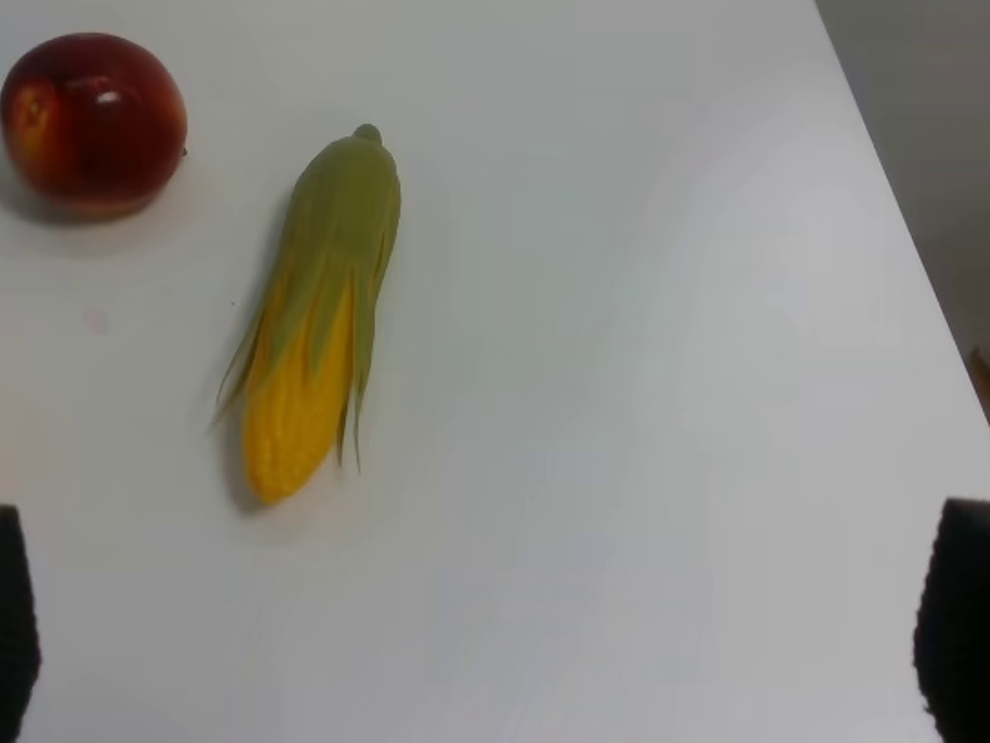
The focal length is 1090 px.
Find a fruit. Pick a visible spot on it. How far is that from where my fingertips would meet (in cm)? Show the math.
Where the fingertips would meet: at (496, 594), depth ≈ 12.0 cm
Fruit: at (91, 119), depth ≈ 46.1 cm
Ahead = object depth − fingertip depth = 46.1 − 12.0 = 34.1 cm
Right of the fingertips ≈ -15.6 cm
Down from the fingertips ≈ -11.1 cm
Straight-line distance = √(ahead² + right² + down²) = √(34.1² + (-15.6)² + (-11.1)²) = 39.1 cm
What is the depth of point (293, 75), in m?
0.586
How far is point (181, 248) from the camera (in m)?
0.504
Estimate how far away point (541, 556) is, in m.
0.417
